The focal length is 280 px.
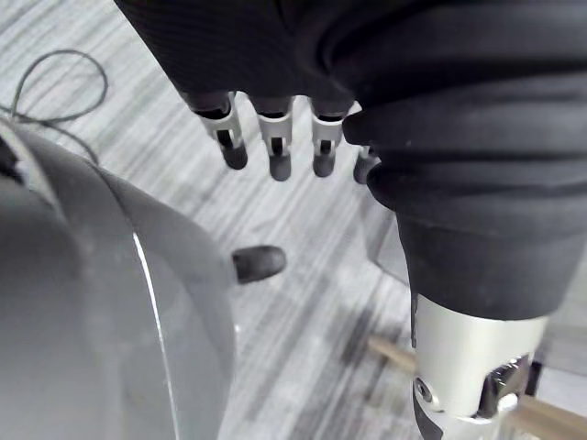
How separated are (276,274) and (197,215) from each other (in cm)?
19.4

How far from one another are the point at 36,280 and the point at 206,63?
87 millimetres

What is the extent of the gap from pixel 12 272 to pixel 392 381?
2.233 ft

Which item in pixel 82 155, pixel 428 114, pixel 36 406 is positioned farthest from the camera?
pixel 82 155

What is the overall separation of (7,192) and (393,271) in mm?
621

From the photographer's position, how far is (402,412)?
60.6 cm

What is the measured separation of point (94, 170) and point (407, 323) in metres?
0.662

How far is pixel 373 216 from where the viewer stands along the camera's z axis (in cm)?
65.7

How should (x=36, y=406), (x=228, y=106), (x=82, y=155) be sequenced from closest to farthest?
(x=36, y=406) < (x=228, y=106) < (x=82, y=155)

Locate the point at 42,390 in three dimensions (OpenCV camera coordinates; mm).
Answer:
(-76, 47, 80)

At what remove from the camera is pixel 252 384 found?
521 millimetres

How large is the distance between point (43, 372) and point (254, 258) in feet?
1.536

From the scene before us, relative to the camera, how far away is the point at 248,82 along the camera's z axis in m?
0.082

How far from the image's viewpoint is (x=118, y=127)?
20.76 inches

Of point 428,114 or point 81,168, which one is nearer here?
point 428,114

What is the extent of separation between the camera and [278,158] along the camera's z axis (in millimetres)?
168

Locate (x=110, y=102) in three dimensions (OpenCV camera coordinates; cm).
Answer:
(-36.4, -24.2, 53.1)

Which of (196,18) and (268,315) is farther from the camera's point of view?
(268,315)

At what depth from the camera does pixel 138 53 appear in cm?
56.0

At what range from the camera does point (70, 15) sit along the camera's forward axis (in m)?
0.535

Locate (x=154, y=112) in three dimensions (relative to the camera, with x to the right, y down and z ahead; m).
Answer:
(-0.290, -0.230, 0.549)

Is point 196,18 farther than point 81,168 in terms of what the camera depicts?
No

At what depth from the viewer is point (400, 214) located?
0.201 feet
